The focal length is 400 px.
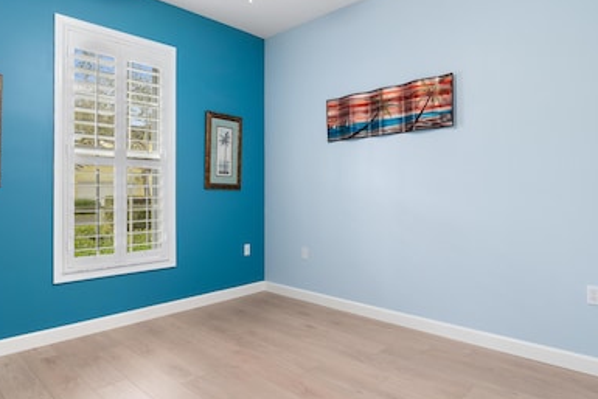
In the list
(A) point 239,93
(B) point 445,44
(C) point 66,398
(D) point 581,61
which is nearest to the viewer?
(C) point 66,398

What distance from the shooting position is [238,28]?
3.97 meters

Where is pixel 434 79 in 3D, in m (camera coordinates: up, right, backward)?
(0.88, 0.98, -2.97)

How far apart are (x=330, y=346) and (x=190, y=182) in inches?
73.5

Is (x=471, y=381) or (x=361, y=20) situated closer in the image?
(x=471, y=381)

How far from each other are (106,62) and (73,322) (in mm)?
1949

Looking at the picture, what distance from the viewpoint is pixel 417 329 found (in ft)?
10.3

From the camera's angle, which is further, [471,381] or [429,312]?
[429,312]

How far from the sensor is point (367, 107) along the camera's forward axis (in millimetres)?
3381

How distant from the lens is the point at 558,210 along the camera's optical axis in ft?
8.21

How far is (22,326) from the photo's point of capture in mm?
2588

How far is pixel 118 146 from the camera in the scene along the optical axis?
306cm

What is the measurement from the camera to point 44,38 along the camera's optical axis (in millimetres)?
2638

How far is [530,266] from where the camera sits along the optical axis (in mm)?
2618

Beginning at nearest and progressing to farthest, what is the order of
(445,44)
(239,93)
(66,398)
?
1. (66,398)
2. (445,44)
3. (239,93)

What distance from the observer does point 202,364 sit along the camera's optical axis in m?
2.45

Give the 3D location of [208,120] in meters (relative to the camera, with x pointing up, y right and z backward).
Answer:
(0.75, -0.86, -3.71)

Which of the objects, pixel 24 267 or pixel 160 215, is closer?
pixel 24 267

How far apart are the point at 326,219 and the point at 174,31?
2167mm

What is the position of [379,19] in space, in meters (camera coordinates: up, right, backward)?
(1.49, 0.65, -3.30)

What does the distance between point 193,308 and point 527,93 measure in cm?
307

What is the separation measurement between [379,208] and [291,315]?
3.88 feet

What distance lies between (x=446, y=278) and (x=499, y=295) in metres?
0.35
